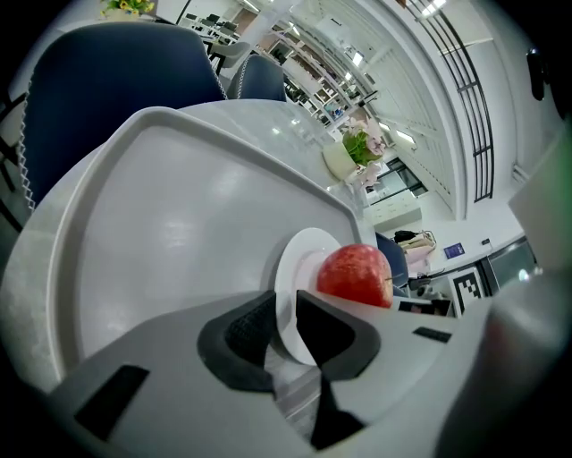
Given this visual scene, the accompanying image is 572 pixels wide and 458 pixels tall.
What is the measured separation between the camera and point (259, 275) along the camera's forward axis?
0.369 ft

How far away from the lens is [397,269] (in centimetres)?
64.1

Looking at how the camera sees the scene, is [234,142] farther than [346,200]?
No

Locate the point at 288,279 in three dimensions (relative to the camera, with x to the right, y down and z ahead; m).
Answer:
(0.002, 0.047, 0.116)

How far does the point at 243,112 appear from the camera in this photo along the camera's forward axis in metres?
0.210

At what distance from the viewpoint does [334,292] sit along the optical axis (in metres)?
0.120

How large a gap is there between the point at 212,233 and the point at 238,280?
0.042m

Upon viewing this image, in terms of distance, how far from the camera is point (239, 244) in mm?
110

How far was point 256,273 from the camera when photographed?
0.111 m

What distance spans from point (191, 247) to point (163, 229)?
0.93 inches

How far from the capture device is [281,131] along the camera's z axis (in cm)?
27.8

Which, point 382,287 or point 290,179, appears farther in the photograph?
point 290,179

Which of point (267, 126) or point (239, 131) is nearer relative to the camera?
point (239, 131)

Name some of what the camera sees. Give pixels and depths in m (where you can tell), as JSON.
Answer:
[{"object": "red apple", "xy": [355, 275]}, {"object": "grey tray", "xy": [178, 207], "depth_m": 0.084}, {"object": "small white plate", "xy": [292, 264], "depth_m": 0.123}]

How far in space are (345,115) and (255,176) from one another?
100.73 inches

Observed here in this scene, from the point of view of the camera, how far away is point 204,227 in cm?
9.4

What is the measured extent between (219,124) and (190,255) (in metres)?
0.187

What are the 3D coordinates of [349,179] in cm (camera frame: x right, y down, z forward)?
(22.4, -16.9, 44.0)
